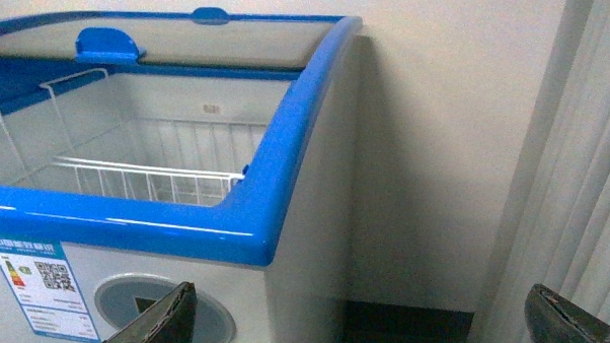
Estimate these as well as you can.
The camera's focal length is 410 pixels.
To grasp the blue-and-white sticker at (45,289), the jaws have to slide left.
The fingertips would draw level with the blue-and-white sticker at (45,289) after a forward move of 16 cm.
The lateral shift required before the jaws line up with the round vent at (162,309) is 4 cm left.
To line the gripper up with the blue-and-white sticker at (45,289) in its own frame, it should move 22 cm left and 14 cm down.
